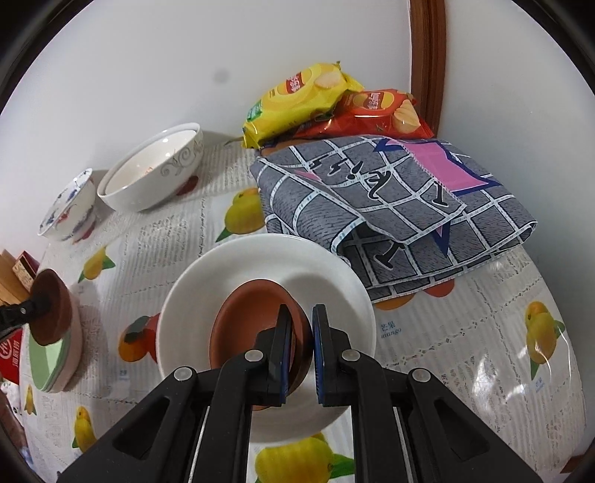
From the viewpoint of this photo, point 309,379 is 12.9 cm away.
The depth of point 276,367 is 7.3 cm.
As for point 271,369 and point 497,288, the farther away is point 497,288.
Looking through the camera, point 265,427 is about 8.9 cm away.
The camera is separated from point 315,181 by 19.9 cm.
